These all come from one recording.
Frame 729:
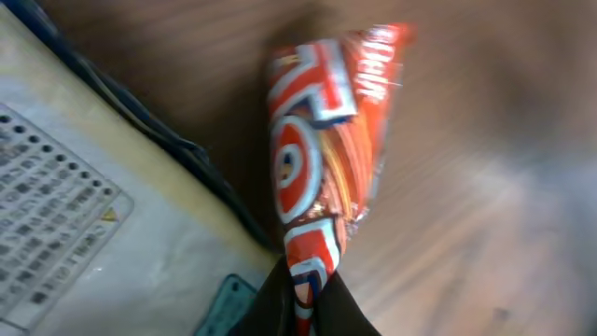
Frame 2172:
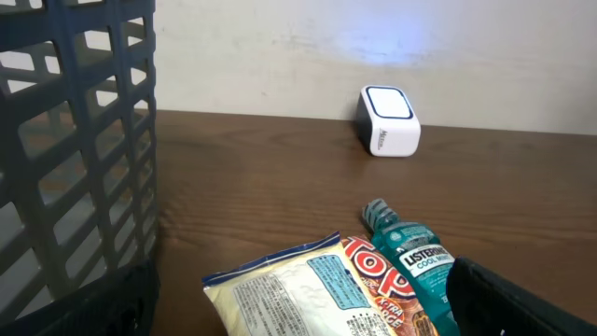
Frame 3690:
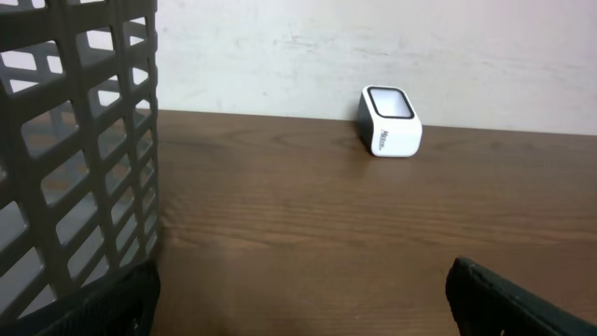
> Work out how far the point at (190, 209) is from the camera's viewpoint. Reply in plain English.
352 mm, roughly.
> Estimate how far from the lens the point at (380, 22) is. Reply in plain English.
Approximately 518 mm.
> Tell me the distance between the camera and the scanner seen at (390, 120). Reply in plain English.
It's about 482 mm away.
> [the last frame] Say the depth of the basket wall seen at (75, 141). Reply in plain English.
I'd say 129 mm.
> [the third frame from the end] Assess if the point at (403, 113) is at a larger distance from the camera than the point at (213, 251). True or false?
True
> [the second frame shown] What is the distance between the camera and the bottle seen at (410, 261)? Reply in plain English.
It's roughly 278 mm from the lens.
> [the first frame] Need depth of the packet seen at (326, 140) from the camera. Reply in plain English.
Approximately 80 mm.
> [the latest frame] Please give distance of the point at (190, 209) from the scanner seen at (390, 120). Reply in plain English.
Around 325 mm, point to point.
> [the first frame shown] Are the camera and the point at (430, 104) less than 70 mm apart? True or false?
False
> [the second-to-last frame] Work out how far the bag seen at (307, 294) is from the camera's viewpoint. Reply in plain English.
I'd say 224 mm.
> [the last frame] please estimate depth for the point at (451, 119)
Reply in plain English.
Approximately 635 mm.
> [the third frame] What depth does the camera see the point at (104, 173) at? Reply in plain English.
156 mm, roughly.
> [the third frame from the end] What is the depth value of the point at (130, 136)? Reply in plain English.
Approximately 79 mm.
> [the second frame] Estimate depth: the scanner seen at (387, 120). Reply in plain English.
About 482 mm from the camera.
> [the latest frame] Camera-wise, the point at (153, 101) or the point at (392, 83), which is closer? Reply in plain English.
the point at (153, 101)
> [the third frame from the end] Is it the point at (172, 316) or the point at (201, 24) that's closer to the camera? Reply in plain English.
The point at (172, 316) is in front.
